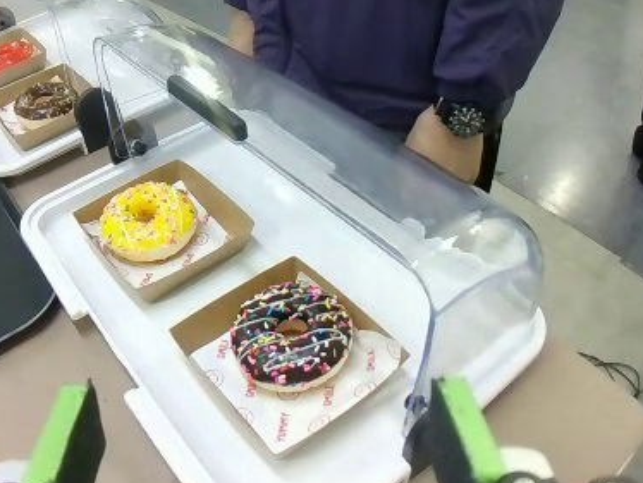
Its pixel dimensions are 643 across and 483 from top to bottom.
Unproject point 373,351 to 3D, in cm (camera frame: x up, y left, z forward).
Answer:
(-8.2, -4.0, 46.3)

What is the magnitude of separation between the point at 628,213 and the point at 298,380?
60.30 inches

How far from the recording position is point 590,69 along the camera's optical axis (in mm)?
2218

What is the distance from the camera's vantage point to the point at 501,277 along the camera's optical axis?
0.344 meters

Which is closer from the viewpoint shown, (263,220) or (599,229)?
(263,220)

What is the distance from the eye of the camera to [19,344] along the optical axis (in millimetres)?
502

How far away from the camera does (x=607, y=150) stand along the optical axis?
1.874 meters

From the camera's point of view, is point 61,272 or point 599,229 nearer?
point 61,272

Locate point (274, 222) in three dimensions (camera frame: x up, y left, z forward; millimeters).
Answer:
(18, 44, 584)

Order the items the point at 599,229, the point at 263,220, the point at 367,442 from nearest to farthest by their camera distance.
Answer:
the point at 367,442
the point at 263,220
the point at 599,229

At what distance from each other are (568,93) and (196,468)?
6.901 ft

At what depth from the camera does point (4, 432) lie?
1.458ft

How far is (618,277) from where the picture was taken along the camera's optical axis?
4.886 ft

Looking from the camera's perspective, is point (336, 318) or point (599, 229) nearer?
point (336, 318)

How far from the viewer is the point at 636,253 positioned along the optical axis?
61.49 inches

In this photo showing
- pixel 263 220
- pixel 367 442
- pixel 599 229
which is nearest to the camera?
pixel 367 442

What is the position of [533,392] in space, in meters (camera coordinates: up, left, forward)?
(-0.110, -0.157, 0.435)

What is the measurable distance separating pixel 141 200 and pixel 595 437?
0.435m

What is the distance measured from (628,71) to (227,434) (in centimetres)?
228.4

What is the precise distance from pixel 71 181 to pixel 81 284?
185 millimetres

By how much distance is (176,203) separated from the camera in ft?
1.817

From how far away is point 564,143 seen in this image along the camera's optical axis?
6.336ft

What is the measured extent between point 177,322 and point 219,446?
0.107m
